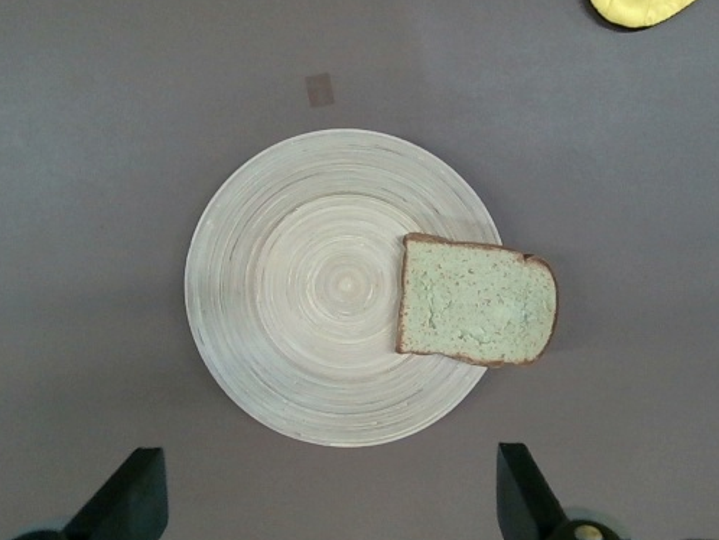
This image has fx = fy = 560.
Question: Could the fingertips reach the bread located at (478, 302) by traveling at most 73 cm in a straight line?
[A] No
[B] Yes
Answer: [B] Yes

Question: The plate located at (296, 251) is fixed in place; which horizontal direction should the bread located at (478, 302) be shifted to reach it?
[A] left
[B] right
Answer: [A] left

